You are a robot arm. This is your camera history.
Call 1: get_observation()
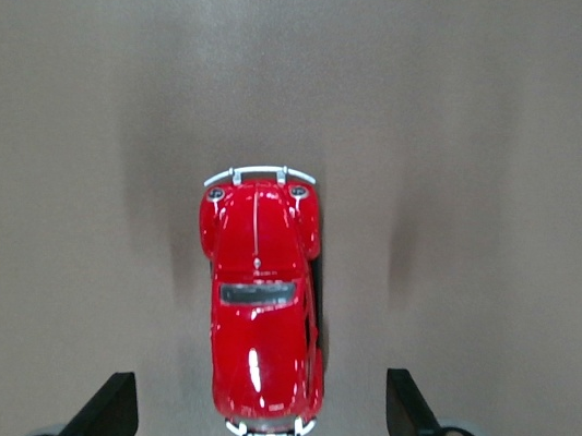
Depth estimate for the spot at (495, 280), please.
approximately 17.9cm
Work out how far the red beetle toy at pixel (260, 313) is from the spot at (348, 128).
approximately 8.0cm
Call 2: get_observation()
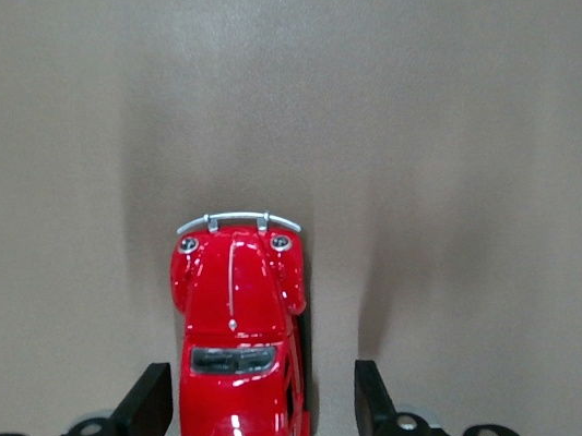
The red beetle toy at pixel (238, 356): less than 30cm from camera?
yes
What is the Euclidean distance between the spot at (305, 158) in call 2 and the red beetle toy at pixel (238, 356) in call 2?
approximately 7.1cm
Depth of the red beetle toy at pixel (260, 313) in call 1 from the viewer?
approximately 15.1cm
